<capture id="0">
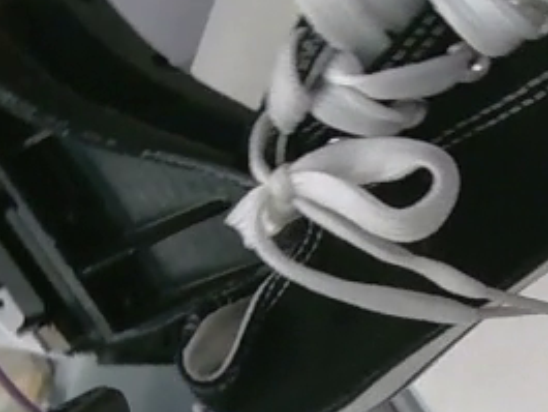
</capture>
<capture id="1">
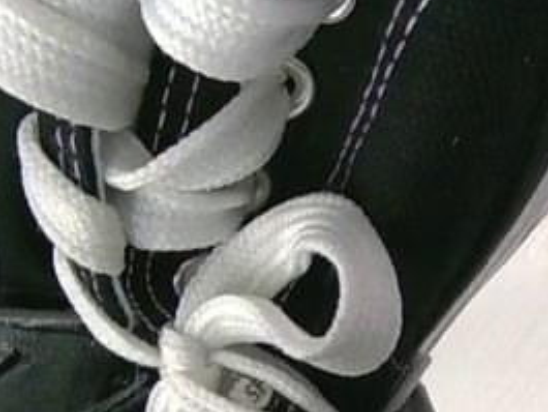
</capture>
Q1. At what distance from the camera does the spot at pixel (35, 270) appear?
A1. About 16.2 cm.

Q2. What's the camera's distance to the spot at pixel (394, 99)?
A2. Around 9.5 cm.

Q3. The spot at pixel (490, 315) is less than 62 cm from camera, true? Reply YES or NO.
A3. YES

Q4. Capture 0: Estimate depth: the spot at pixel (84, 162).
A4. Its depth is about 23.3 cm.

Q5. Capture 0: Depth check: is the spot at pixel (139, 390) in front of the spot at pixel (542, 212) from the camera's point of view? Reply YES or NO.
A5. NO

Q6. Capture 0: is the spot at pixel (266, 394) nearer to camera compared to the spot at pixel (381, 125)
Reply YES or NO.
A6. NO

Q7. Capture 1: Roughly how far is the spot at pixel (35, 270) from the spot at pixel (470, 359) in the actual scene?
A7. About 25.6 cm, straight-line.

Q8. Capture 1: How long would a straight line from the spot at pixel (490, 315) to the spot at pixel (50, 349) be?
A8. Roughly 24.8 cm.

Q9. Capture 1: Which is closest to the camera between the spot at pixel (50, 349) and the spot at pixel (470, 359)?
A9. Pretty sure it's the spot at pixel (50, 349).

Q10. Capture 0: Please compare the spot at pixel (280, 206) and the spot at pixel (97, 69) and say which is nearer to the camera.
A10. The spot at pixel (280, 206), I think.

